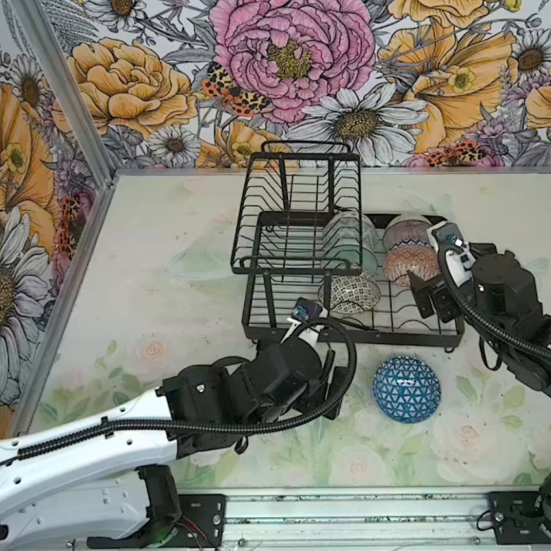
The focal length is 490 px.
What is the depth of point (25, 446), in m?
0.451
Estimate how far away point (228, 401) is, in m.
0.540
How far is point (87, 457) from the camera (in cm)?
46.0
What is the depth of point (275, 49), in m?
1.023
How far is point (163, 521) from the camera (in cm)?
64.7
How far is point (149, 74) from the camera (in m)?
1.065
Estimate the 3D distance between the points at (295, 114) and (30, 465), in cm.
86.6
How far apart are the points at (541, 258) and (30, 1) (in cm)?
114.2
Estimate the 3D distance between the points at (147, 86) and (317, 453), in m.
0.825
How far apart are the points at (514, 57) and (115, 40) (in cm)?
82.9
